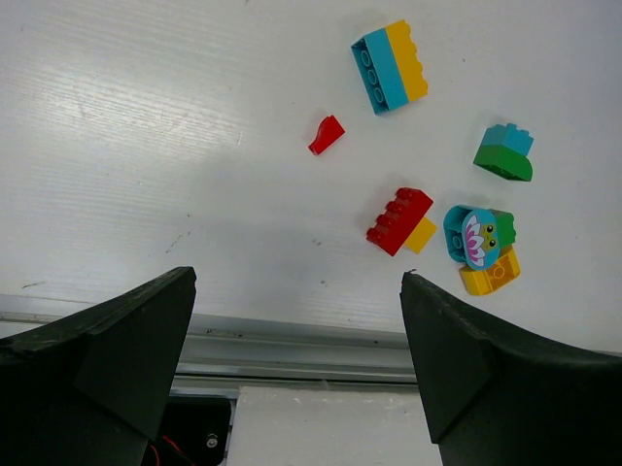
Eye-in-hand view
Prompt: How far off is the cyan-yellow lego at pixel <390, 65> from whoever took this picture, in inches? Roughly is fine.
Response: 12 in from the camera.

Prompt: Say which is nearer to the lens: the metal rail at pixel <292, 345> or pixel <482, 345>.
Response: Should be pixel <482, 345>.

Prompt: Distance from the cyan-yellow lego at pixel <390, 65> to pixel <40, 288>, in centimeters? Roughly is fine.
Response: Roughly 34 cm.

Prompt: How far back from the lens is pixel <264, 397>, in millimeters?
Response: Estimated at 374 mm.

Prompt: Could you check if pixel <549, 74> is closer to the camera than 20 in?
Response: yes

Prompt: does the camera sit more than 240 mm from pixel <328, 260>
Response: yes

